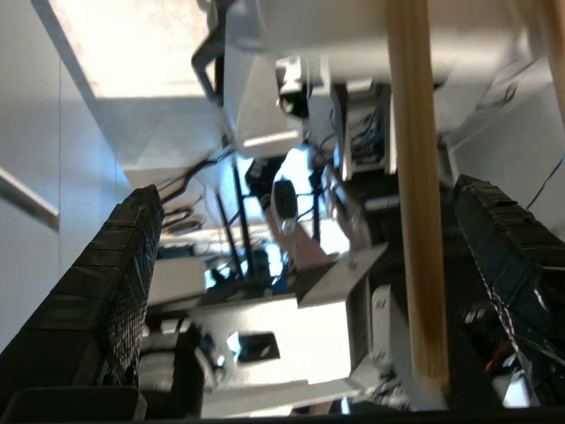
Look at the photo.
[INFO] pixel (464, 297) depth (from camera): 36 cm
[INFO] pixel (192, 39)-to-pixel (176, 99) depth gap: 19 cm
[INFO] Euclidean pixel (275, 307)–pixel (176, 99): 80 cm
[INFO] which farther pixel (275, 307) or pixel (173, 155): pixel (173, 155)
